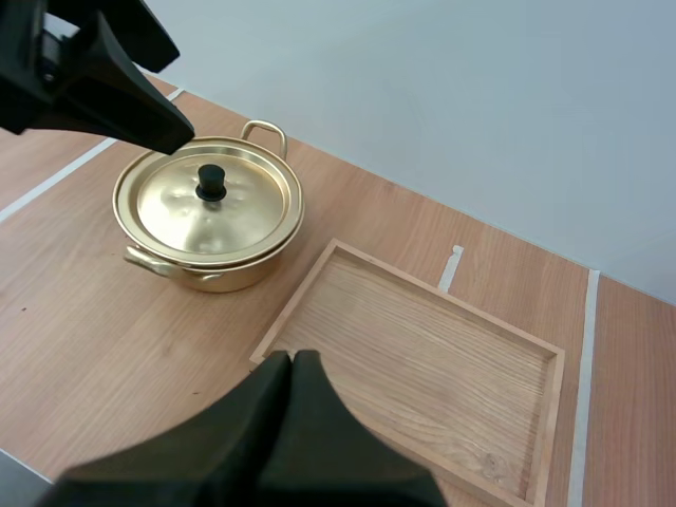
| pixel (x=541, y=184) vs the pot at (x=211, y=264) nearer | the pot at (x=211, y=264) |
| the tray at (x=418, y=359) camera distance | 38.6 centimetres |
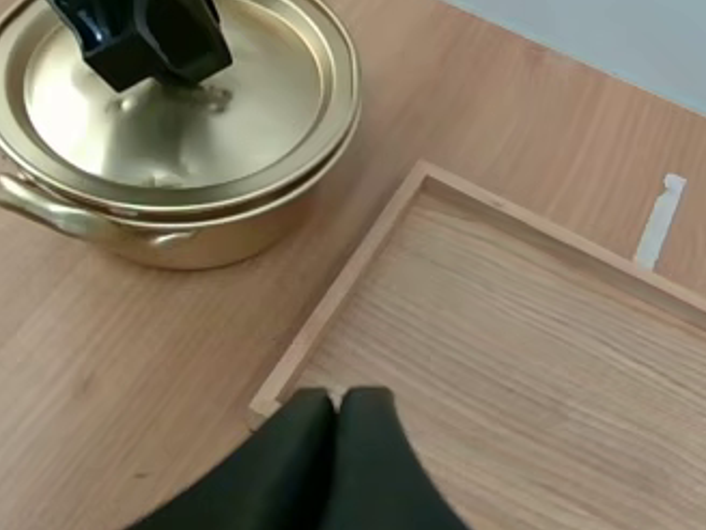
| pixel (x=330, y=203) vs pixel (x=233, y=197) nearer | pixel (x=233, y=197) |
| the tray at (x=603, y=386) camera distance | 38.9 centimetres |
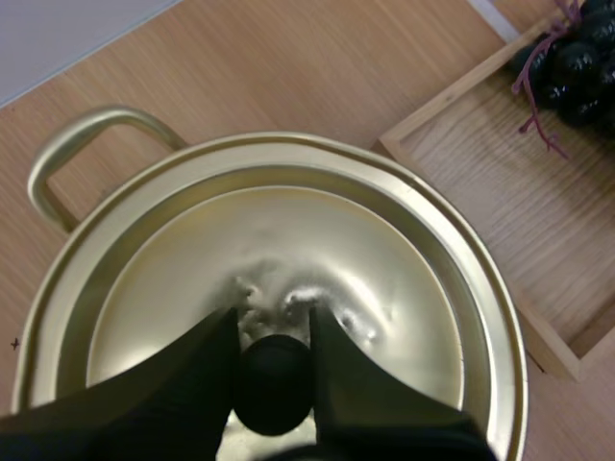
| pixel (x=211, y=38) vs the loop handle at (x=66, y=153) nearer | the loop handle at (x=66, y=153) |
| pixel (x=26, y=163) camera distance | 20.3 centimetres |
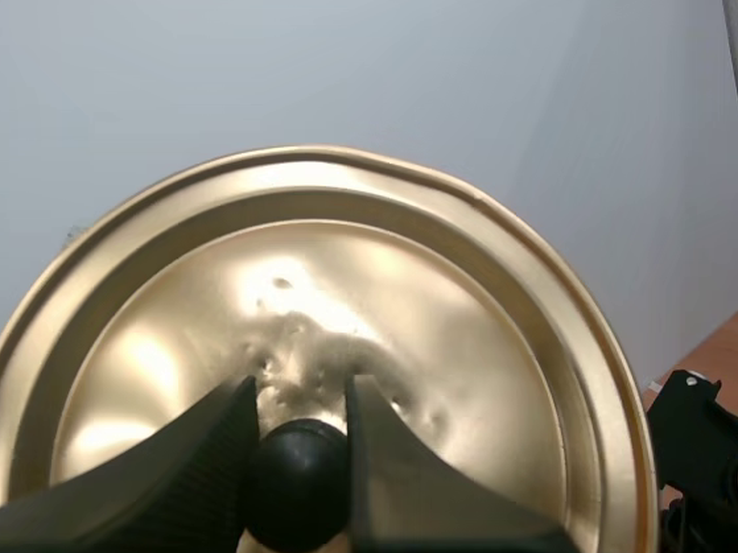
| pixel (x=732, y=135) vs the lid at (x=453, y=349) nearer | the lid at (x=453, y=349) |
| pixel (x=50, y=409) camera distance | 13.3 centimetres |
